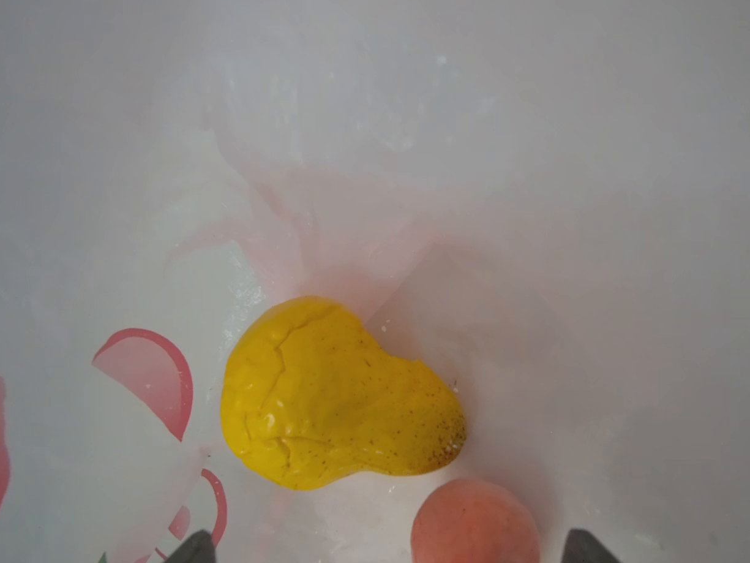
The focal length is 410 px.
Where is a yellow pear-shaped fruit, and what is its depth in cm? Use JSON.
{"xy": [332, 409], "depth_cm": 11.1}
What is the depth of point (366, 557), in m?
0.163
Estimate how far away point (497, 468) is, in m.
0.134
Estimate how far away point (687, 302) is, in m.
0.108
